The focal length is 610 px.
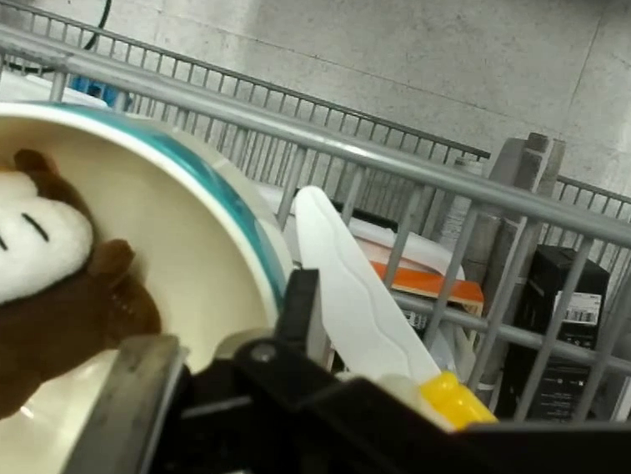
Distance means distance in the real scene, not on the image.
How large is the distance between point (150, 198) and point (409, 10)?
77.3 centimetres

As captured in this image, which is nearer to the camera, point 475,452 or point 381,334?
point 475,452

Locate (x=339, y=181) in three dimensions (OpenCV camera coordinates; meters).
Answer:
(0.034, -0.077, 0.842)

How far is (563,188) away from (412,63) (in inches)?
11.34

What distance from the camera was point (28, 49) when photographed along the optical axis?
19.9cm

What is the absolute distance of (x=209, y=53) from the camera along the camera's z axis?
3.022 ft

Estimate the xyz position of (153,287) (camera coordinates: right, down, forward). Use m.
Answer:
(-0.052, 0.016, 0.204)

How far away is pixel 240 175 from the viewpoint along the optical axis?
18.0 centimetres

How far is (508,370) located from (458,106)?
391 millimetres

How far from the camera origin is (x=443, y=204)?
781 mm

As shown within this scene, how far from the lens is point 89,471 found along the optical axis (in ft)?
0.291

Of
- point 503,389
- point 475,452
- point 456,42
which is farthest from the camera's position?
point 456,42

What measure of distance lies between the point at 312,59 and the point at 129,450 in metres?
0.864

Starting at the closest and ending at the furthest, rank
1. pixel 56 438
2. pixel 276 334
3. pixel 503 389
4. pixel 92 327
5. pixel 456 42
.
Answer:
pixel 276 334 < pixel 92 327 < pixel 56 438 < pixel 503 389 < pixel 456 42

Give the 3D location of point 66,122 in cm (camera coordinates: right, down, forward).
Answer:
(-5.5, -2.5, 14.2)

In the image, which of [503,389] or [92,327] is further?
[503,389]

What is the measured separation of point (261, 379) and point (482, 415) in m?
0.117

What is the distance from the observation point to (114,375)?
11.1 cm

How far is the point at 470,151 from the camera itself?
77.9 cm

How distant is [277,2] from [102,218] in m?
0.768

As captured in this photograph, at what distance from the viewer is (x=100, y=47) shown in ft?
2.913

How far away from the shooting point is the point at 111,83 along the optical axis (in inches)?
7.81

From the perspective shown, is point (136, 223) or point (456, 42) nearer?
point (136, 223)
